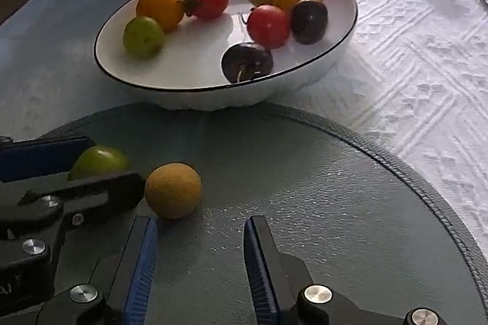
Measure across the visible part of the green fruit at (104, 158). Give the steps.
True size ≈ 2.6 cm
Endpoints: (73, 164), (125, 155)
Size in the image = √((125 − 73)² + (164 − 155)²) = 53 px
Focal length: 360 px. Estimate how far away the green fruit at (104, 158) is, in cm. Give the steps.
Distance from the camera = focal length × true size ÷ size in the image = 360 × 2.6 ÷ 53 = 17.7 cm
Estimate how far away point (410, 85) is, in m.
0.18
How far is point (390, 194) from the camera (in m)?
0.14
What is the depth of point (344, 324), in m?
0.07
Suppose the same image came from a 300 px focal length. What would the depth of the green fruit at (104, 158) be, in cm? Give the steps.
Distance from the camera = focal length × true size ÷ size in the image = 300 × 2.6 ÷ 53 = 14.7 cm
